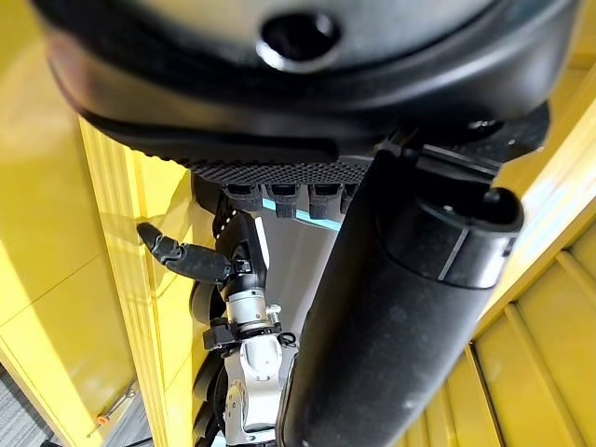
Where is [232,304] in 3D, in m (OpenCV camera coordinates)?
(-0.093, 0.082, 0.330)

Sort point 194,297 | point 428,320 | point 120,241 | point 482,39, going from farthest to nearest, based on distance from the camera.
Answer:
point 194,297, point 120,241, point 428,320, point 482,39

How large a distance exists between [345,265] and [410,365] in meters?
0.028

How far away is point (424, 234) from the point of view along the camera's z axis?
0.182 ft

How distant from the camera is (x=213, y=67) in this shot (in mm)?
46

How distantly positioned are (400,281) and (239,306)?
29.4 cm

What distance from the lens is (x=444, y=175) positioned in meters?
0.057

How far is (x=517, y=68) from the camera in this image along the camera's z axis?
4.2 cm

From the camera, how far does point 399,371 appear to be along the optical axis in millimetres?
68

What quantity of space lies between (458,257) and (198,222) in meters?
0.438

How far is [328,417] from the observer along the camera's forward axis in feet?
0.261

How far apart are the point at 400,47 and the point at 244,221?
335mm

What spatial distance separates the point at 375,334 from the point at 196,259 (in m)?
0.282

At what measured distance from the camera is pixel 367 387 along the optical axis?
7.2cm

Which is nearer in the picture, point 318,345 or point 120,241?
point 318,345

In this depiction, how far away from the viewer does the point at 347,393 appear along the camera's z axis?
0.244 feet

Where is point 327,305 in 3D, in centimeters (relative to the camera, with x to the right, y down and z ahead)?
(0.4, 1.9, 7.4)

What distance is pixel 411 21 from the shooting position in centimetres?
3.8

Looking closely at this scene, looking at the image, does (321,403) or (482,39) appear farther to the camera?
(321,403)

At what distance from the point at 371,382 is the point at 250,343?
0.849 ft

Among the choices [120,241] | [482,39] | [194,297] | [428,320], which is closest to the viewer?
[482,39]

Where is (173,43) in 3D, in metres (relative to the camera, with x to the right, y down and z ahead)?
(-0.021, -0.029, 0.043)

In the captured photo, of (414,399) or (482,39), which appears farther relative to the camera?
(414,399)
